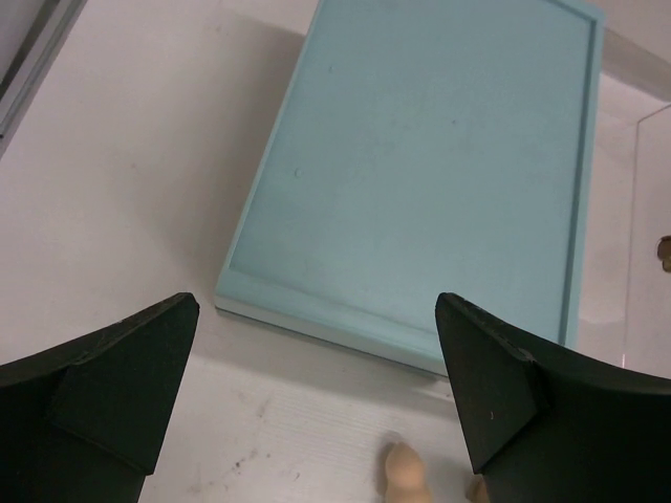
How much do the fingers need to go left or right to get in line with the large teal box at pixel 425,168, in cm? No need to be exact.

I'd say 6 cm right.

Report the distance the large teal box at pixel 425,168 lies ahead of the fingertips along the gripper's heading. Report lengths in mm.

Still 136 mm.

